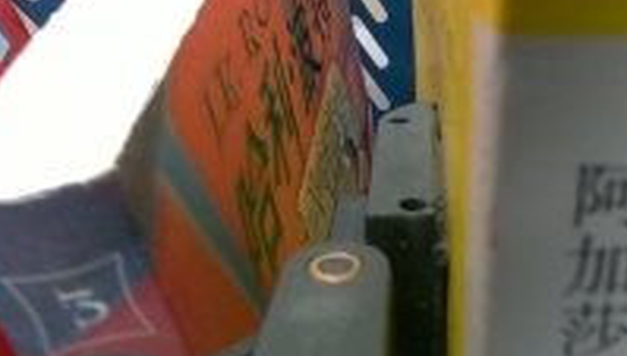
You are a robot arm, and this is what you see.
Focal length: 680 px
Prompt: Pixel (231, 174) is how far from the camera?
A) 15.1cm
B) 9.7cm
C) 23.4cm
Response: B

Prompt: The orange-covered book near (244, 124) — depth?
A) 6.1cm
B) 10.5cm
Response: B

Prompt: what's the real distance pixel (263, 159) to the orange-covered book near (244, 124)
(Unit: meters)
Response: 0.006m

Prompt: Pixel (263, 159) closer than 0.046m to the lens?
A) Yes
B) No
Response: B

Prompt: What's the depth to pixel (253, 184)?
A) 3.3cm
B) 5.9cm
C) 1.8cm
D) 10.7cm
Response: D

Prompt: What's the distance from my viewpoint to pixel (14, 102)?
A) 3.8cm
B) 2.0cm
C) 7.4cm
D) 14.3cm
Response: C

